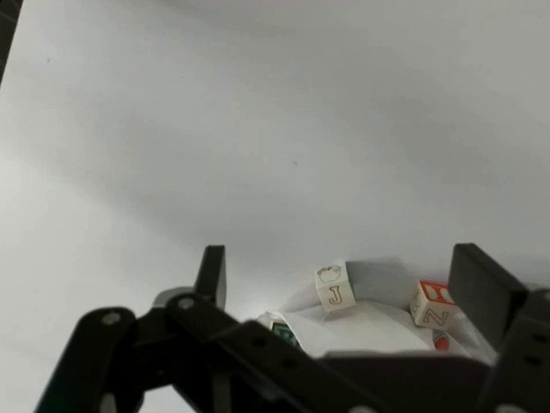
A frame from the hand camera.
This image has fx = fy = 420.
Q: How far back from the lens is the white bag at pixel x=358, y=327, in millimetres? No need to be exact. Digits only.
A: 378
Q: How far away does pixel x=475, y=207 sit from the point where this was shot, in millimetres? No need to be exact. Digits only.
A: 367
Q: Depth estimate for the red-framed block at pixel x=432, y=306, please. Measure in millimetres. No need to be exact. Digits only.
A: 375
Q: What's the range from the camera to pixel x=542, y=396, in millimetres? No need to be exact. Digits only.
A: 75
Q: In this picture, how far from the camera is pixel x=498, y=93, in millimetres? No need to be exact. Digits only.
A: 326
Q: Does pixel x=41, y=82 sit beyond the 800 mm mark from the camera? (Y/N)
A: N
Q: Not the pixel distance, the real one: how far is the white bag at pixel x=358, y=327 from the red-framed block at pixel x=432, y=306, in millimetres? No need to be exact. Digits only.
A: 68
Q: Who's closer to the camera, pixel x=154, y=51 or pixel x=197, y=271?
A: pixel x=154, y=51
